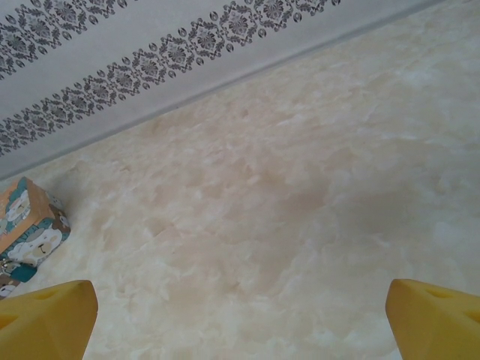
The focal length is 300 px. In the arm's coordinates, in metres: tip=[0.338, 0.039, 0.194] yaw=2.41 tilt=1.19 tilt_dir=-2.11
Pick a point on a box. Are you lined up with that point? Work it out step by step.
Box: at (30, 225)
Spot straight below the gripper: below the image
Gap right in the image ≈ -0.388 m
Gap up in the image ≈ 0.190 m
Image right, in the arm's axes = (cos(yaw), sin(yaw)) = (cos(2.41), sin(2.41)) = (-0.744, 0.668)
Image up, in the arm's axes = (-sin(yaw), cos(yaw)) = (-0.668, -0.744)
Move = gap right · image right + gap up · image up = -0.388 · (-0.744, 0.668) + 0.190 · (-0.668, -0.744) = (0.162, -0.401) m
New position = tip + move = (0.338, 0.039) + (0.162, -0.401) = (0.500, -0.362) m
Distance to move = √(0.162² + (-0.401)²) = 0.432 m
Lined up (within 0.02 m)? 0.432 ≥ 0.02, so no
